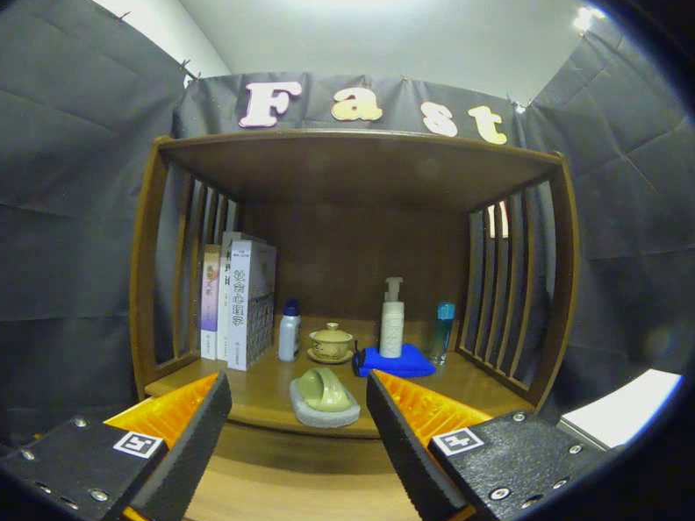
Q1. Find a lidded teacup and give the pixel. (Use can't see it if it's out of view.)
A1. (330, 342)

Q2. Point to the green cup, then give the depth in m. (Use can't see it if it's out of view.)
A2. (326, 390), 0.29 m

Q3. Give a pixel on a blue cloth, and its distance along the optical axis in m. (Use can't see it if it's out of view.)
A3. (396, 362), 0.48 m

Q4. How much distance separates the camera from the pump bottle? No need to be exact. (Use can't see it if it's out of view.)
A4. 0.54 m

